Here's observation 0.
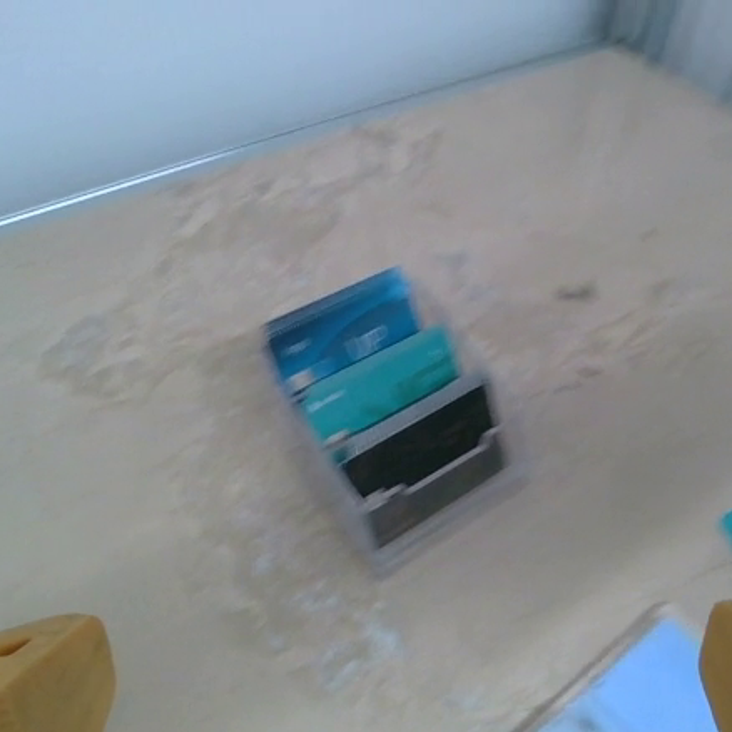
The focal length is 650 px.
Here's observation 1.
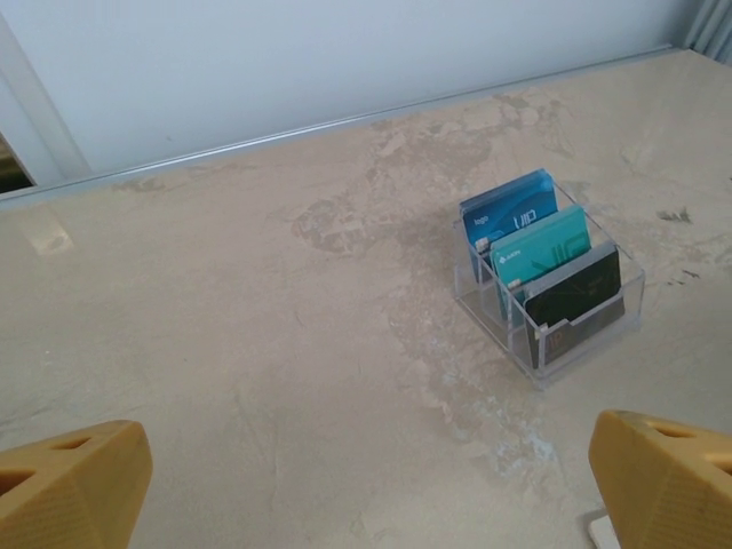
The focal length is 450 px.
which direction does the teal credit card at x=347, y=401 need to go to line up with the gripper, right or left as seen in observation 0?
Right
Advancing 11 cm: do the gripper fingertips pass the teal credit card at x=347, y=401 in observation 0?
Nope
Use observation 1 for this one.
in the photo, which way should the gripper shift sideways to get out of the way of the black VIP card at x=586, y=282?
Left
